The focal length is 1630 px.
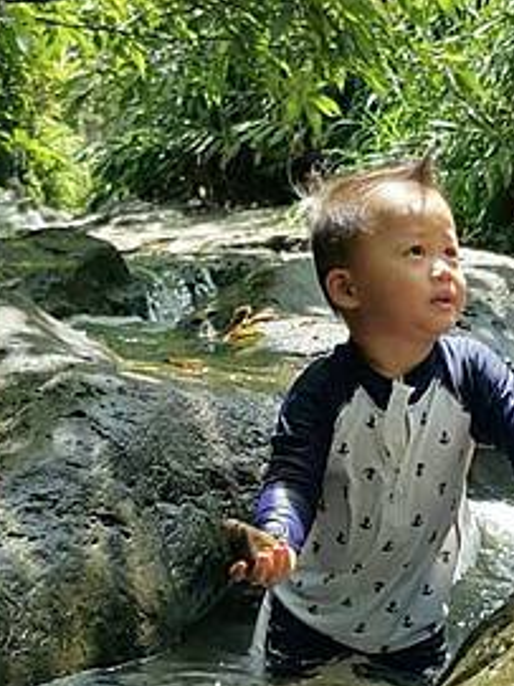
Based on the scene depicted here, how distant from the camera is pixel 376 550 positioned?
3297mm

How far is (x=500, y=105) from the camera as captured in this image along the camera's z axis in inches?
415

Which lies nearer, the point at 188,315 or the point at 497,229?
the point at 188,315

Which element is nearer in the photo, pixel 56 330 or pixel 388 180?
pixel 388 180

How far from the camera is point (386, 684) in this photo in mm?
3177

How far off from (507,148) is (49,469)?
6789 mm

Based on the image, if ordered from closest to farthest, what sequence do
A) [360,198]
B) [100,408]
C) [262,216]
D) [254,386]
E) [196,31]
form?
[360,198]
[100,408]
[254,386]
[196,31]
[262,216]

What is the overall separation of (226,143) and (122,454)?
10896mm

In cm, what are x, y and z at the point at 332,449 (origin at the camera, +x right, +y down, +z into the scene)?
(15, 21, 323)

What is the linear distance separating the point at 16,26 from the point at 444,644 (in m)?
3.57

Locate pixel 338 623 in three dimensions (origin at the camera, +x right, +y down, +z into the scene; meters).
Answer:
(0.17, 0.57, 3.31)

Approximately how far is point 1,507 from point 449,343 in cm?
105

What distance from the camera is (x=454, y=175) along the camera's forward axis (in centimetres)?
1034

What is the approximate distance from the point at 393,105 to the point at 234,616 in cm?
795

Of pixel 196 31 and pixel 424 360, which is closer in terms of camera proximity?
pixel 424 360

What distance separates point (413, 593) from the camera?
3.34 meters

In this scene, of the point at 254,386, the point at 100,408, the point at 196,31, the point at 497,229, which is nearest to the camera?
the point at 100,408

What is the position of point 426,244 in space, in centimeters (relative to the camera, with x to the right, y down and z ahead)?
(33, -19, 316)

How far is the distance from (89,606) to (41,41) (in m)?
4.08

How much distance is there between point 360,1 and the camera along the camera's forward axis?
5.95 metres

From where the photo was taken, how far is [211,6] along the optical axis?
22.3ft

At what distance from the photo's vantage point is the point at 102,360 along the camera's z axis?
14.7 ft

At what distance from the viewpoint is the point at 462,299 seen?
10.5 feet
